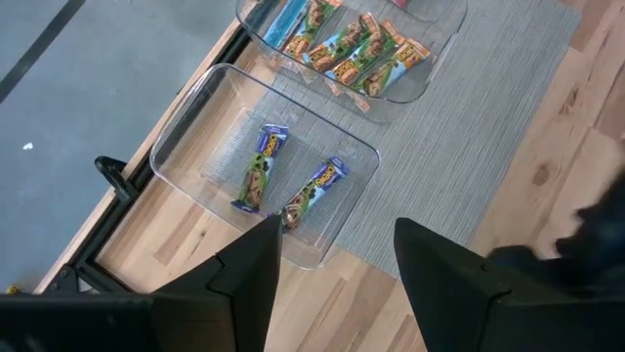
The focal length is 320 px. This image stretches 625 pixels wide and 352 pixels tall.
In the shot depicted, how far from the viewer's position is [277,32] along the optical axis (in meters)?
0.48

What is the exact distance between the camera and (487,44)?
47.9 cm

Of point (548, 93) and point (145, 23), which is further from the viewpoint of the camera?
point (145, 23)

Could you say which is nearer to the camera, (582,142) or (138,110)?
(582,142)

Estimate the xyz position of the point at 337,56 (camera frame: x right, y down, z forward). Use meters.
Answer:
(0.034, -0.180, 0.464)

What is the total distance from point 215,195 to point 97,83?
152.6 centimetres

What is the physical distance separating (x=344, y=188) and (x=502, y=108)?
26.2 cm

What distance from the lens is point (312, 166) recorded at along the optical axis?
45.8 centimetres

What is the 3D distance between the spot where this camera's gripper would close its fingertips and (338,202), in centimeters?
33.9

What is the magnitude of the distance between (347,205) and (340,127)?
0.12 metres

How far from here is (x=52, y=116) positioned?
153.3 cm

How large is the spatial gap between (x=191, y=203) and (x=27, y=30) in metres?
1.90

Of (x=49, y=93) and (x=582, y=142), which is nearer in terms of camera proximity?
(x=582, y=142)

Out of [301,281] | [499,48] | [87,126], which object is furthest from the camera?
[87,126]

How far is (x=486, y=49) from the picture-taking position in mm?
478

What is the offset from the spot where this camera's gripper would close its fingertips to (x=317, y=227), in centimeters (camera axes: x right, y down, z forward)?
(-0.6, 4.8, 33.3)

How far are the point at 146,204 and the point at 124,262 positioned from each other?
0.09m

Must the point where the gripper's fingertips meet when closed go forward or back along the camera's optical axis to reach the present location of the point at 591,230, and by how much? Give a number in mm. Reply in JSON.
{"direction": "forward", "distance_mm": 175}

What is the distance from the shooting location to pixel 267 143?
44.7 centimetres

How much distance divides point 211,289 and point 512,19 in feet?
1.97

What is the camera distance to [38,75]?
5.143 ft

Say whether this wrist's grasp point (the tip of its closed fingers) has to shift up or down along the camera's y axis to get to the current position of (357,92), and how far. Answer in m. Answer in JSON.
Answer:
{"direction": "up", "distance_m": 0.143}

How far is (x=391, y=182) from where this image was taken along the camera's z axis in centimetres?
45.0

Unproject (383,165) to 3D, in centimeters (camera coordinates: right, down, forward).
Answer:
(9.8, -1.9, 45.4)

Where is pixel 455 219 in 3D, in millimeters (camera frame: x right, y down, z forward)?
(196, 56, 437)

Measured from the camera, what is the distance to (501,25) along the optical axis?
0.48 m

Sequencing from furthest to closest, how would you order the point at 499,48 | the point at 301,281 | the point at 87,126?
the point at 87,126, the point at 499,48, the point at 301,281
